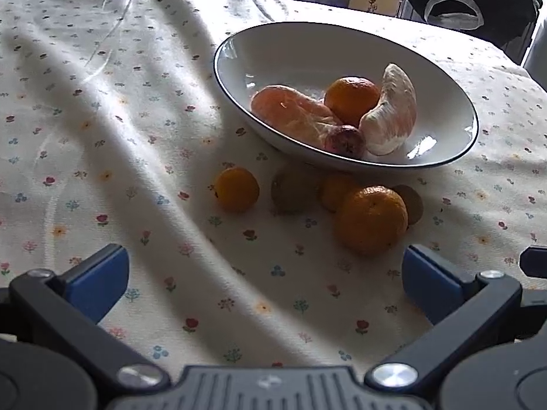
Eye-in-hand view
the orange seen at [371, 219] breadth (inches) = 1.6
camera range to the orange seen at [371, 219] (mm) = 221
